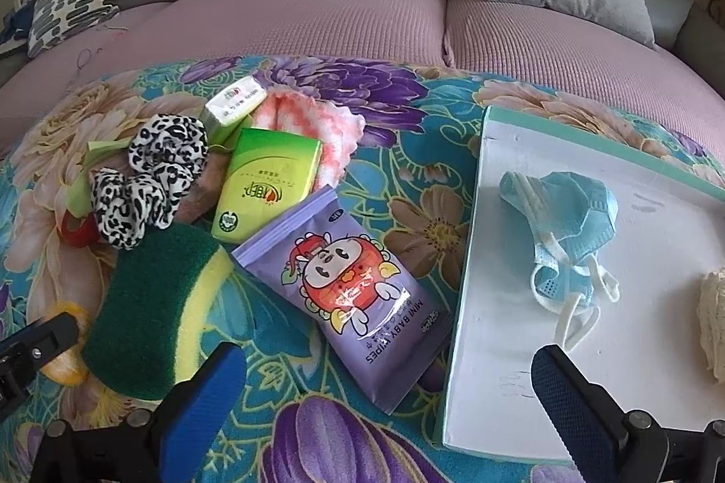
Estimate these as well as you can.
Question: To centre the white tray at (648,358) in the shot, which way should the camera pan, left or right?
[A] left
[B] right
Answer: [B]

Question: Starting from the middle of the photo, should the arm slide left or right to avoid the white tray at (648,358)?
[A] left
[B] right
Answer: [A]

